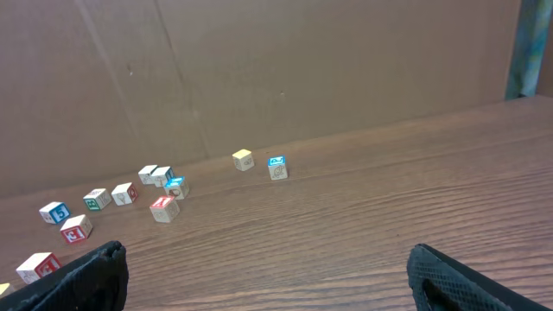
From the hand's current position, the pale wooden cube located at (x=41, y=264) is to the left.
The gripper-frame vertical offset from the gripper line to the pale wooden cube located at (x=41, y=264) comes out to 0.221 meters down.
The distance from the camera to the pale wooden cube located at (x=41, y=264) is 0.376 meters.
